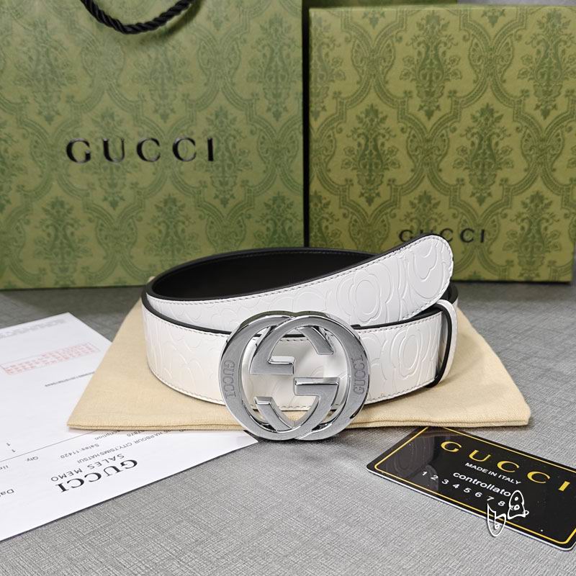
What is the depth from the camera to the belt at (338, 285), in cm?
40.0
